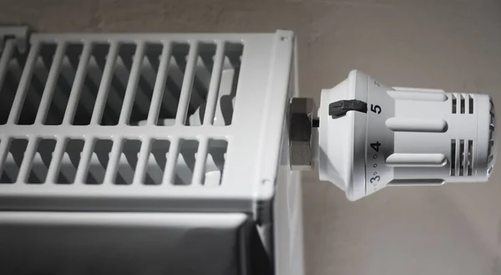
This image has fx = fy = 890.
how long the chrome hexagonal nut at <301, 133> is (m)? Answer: That's around 0.029 m.
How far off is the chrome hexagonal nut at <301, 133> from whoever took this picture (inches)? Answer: Depth: 14.3 in.
